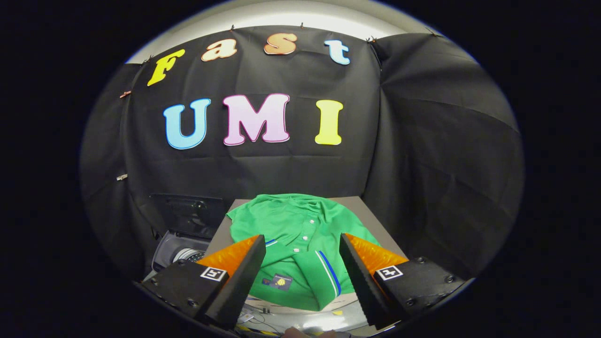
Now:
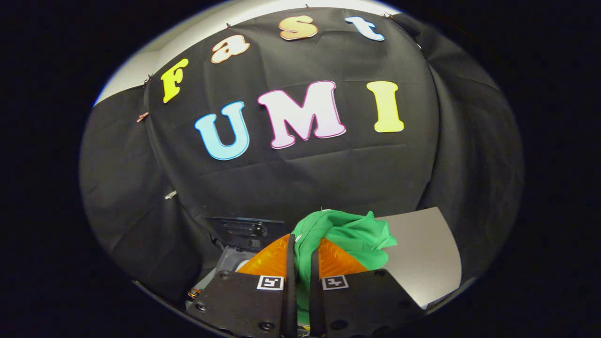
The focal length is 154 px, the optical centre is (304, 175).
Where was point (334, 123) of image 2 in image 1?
[280, 131]
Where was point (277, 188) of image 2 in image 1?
[220, 184]
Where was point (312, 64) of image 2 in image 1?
[277, 79]
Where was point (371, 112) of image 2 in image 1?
[314, 126]
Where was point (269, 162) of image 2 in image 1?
[218, 157]
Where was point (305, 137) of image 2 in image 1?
[253, 139]
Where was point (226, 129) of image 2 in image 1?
[189, 121]
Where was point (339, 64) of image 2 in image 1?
[299, 81]
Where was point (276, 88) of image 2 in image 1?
[241, 93]
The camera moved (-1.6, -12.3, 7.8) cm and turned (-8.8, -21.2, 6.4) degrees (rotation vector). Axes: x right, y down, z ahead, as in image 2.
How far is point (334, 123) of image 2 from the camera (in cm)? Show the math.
Match in image 1: (280, 131)
Lens distortion: too large to triangulate
Estimated depth: about 66.7 cm
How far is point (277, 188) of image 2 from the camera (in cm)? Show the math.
Match in image 1: (220, 184)
Lens distortion: too large to triangulate
Estimated depth: about 83.8 cm
